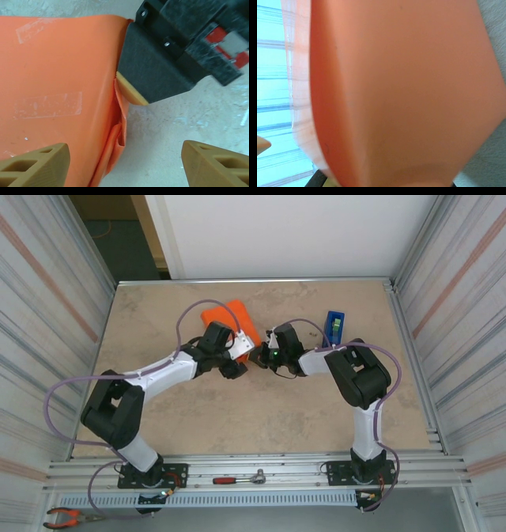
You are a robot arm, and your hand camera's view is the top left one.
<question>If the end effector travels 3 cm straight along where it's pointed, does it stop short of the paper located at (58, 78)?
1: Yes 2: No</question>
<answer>1</answer>
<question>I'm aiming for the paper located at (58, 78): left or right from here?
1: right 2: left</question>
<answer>2</answer>
